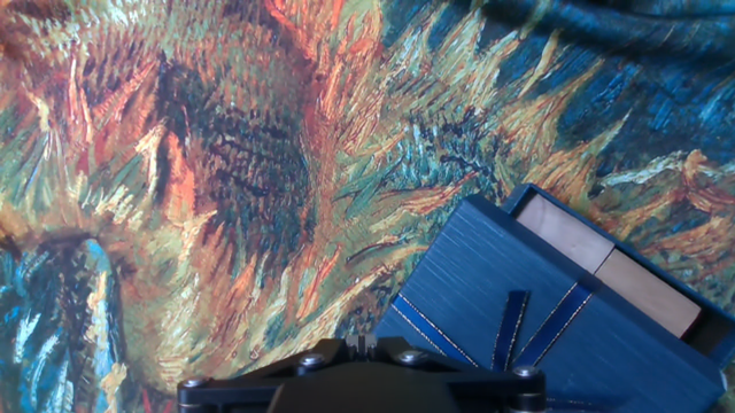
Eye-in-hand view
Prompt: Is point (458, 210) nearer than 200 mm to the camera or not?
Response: No

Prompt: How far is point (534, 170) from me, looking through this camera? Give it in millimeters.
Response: 375 mm

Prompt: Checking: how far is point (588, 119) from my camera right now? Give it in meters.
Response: 0.370 m

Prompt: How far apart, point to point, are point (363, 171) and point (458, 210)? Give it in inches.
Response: 4.9 in

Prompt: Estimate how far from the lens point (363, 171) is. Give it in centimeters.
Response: 39.6 cm

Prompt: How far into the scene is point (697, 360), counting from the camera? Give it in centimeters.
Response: 25.4 cm

